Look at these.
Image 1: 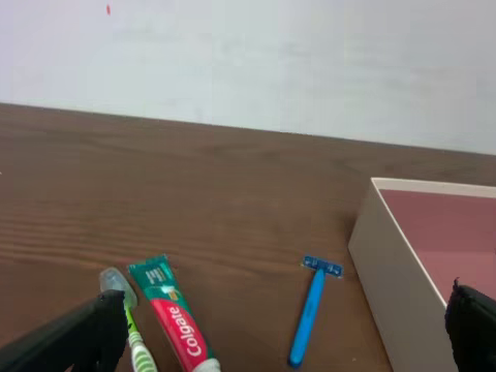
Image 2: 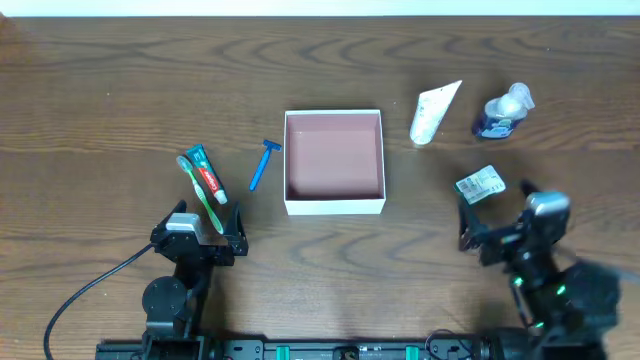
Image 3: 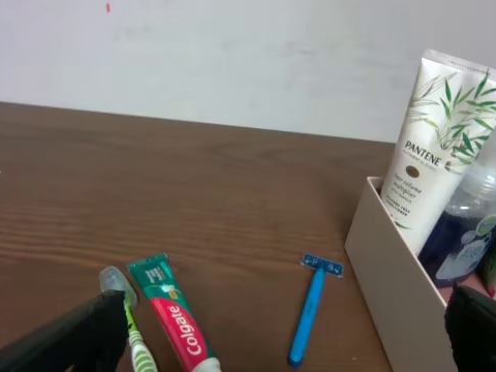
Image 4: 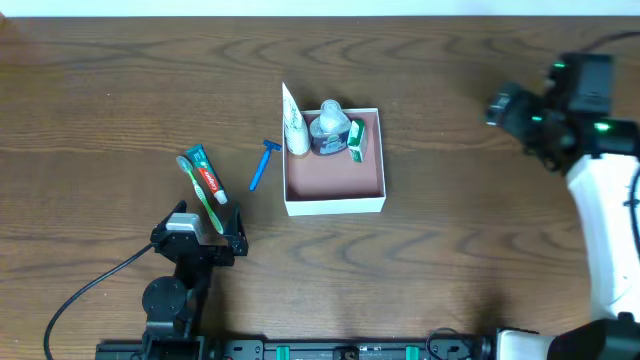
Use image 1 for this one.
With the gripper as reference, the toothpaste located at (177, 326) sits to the left.
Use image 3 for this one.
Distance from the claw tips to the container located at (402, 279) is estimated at 177 millimetres.
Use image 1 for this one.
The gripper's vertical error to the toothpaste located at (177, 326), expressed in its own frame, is 124 millimetres down.
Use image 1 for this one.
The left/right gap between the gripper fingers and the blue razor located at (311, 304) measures 26 millimetres right.
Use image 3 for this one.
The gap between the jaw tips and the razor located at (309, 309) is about 199 millimetres.
